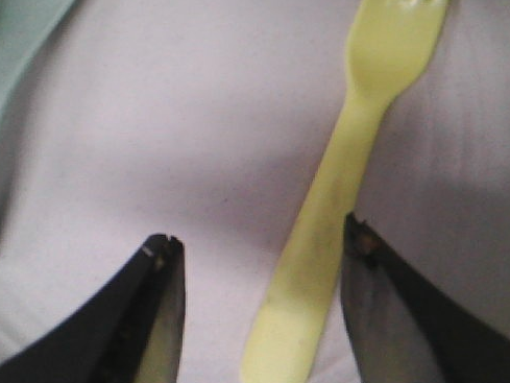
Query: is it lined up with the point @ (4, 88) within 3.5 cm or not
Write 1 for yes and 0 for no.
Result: 0
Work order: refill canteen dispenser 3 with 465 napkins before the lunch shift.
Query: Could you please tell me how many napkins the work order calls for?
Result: 465 napkins
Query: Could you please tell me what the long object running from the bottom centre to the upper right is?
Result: A yellow fork
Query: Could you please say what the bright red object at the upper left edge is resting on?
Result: The object at the upper left edge is actually a pale grey-green, not bright red.
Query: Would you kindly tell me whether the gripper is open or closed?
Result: The gripper is open, with a gap between its two dark fingers.
